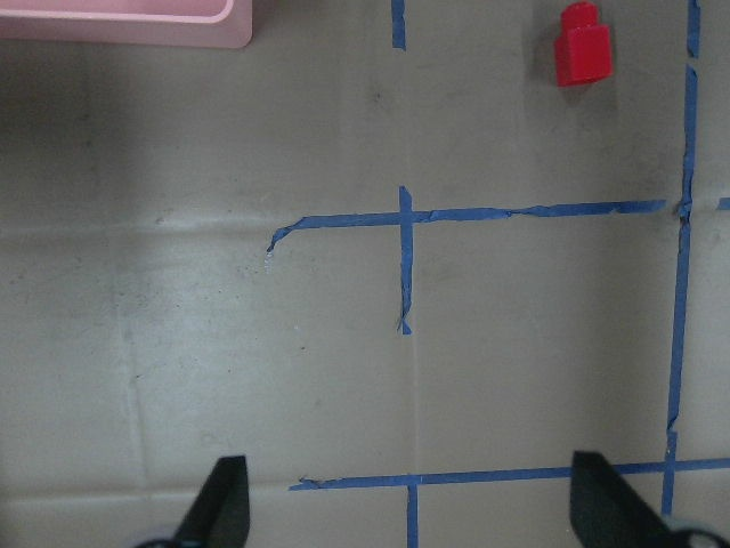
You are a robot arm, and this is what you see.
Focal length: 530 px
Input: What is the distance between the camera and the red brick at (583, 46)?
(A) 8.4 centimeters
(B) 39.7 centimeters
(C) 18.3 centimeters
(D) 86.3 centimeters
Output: (B) 39.7 centimeters
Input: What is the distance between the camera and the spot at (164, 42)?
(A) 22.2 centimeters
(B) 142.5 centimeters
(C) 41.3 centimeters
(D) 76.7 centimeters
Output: (C) 41.3 centimeters
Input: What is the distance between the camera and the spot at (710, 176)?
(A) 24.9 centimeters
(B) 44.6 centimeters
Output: (B) 44.6 centimeters
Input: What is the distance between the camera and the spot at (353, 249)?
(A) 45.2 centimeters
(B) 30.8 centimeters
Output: (A) 45.2 centimeters
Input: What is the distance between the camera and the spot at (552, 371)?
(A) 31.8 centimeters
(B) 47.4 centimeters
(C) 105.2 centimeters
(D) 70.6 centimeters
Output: (B) 47.4 centimeters
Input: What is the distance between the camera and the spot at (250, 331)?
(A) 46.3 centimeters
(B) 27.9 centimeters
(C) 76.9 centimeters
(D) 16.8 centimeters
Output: (A) 46.3 centimeters
